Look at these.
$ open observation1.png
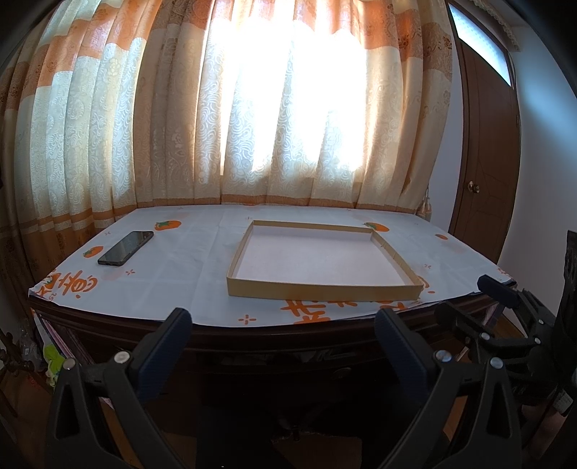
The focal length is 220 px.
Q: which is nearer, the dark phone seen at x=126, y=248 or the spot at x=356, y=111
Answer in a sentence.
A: When the dark phone seen at x=126, y=248 and the spot at x=356, y=111 are compared by distance to the camera, the closer is the dark phone seen at x=126, y=248.
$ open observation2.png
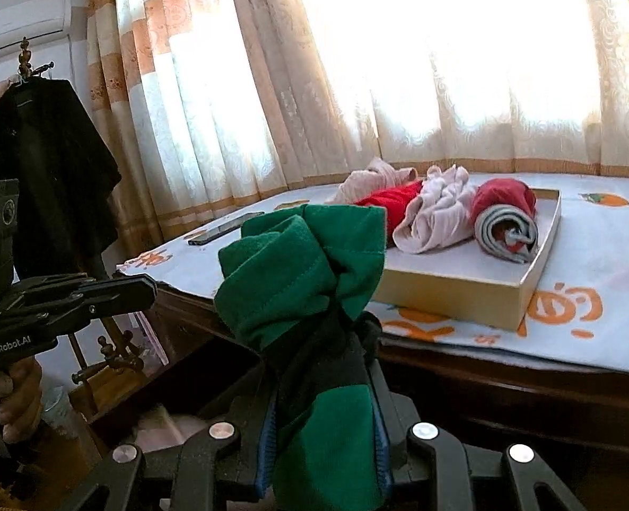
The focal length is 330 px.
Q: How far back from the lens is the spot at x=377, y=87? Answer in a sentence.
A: The estimated depth of the spot at x=377, y=87 from the camera is 671 mm.
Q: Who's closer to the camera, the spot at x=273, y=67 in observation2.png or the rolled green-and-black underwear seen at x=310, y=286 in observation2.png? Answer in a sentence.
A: Of the spot at x=273, y=67 in observation2.png and the rolled green-and-black underwear seen at x=310, y=286 in observation2.png, the lower depth value goes to the rolled green-and-black underwear seen at x=310, y=286 in observation2.png.
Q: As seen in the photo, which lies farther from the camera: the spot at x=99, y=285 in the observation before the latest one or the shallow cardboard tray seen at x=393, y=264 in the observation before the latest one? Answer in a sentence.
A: Of the two, the spot at x=99, y=285 in the observation before the latest one and the shallow cardboard tray seen at x=393, y=264 in the observation before the latest one, the farther is the shallow cardboard tray seen at x=393, y=264 in the observation before the latest one.
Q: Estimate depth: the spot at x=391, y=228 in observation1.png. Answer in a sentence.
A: The depth of the spot at x=391, y=228 in observation1.png is 616 mm.
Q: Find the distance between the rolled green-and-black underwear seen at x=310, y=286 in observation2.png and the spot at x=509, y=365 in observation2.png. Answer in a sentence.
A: The distance from the rolled green-and-black underwear seen at x=310, y=286 in observation2.png to the spot at x=509, y=365 in observation2.png is 128 mm.
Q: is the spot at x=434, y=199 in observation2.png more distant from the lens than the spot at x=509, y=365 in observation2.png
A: yes
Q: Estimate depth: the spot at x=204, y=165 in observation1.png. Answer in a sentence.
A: Seen from the camera, the spot at x=204, y=165 in observation1.png lies at a depth of 655 mm.
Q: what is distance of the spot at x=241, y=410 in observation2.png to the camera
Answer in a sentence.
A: From the look of it, the spot at x=241, y=410 in observation2.png is 84 mm from the camera.
